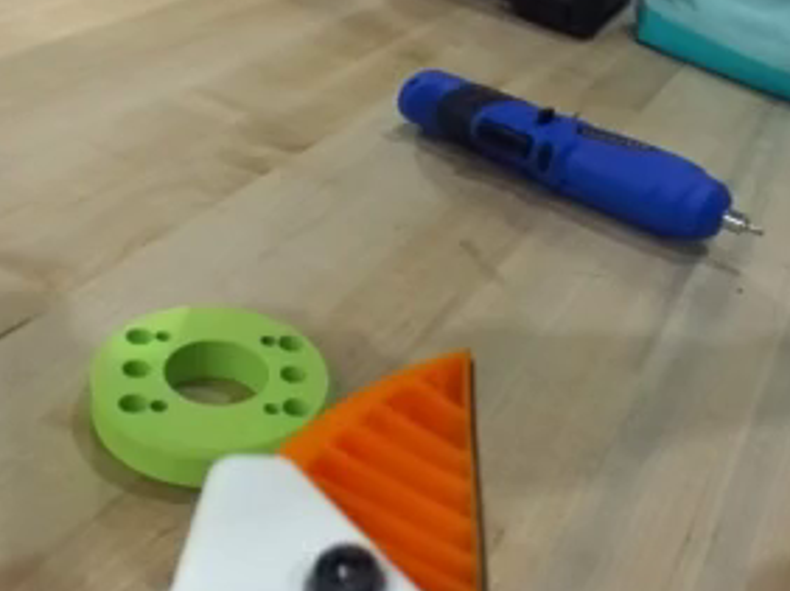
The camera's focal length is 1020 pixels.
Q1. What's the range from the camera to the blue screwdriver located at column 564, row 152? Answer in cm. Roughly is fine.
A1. It's 58 cm away.

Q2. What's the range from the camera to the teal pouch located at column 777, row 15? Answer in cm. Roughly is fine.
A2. It's 81 cm away.

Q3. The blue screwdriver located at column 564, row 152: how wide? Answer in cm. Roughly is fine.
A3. Something like 4 cm.

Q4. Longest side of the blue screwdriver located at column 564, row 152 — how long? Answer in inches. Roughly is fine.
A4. It's about 9 in long.

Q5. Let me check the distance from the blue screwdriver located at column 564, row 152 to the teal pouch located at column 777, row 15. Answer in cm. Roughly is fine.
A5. It comes to 34 cm.

